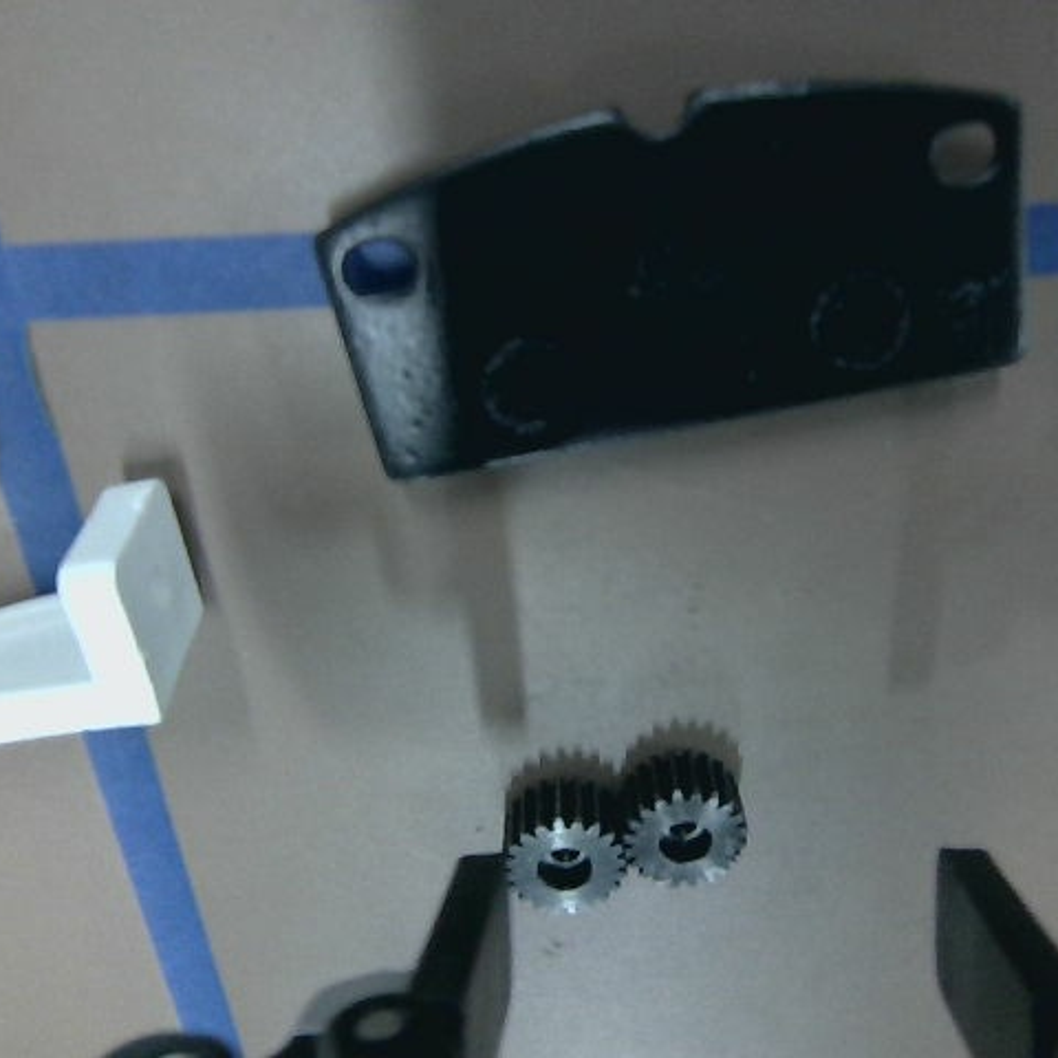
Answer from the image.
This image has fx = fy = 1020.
the gear at (686, 825)_width:
2.0 centimetres
